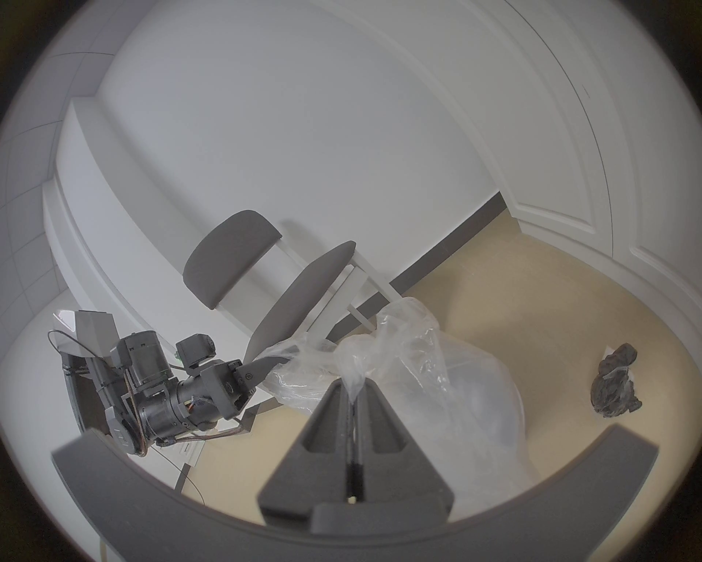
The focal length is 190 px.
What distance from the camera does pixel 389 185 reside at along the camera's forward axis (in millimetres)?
698

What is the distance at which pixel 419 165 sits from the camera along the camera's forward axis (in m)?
0.65

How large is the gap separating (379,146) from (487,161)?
391 mm

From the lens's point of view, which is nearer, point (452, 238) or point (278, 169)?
point (278, 169)

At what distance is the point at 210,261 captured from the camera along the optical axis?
1.896 feet

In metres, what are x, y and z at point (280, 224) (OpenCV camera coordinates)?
(-0.303, -0.251, 0.786)

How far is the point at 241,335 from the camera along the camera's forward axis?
28.22 inches

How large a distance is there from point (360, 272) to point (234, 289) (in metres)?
0.59

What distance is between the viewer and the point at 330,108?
0.56m

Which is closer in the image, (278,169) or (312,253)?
(278,169)

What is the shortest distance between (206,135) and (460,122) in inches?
38.96

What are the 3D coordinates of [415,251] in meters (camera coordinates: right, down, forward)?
(0.302, -0.138, 0.828)

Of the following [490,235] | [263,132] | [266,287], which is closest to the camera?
[263,132]

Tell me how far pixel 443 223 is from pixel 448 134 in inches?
14.78

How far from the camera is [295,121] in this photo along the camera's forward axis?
22.83 inches

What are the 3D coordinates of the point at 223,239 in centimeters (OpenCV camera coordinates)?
(-46.3, -15.6, 60.5)

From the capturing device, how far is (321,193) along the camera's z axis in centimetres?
72.2

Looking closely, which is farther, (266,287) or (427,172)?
(266,287)

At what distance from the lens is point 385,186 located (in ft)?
2.30

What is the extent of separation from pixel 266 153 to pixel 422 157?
0.63 metres

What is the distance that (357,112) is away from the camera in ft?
1.84

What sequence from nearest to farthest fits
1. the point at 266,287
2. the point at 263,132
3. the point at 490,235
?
the point at 263,132 < the point at 490,235 < the point at 266,287

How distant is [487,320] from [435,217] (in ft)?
1.57
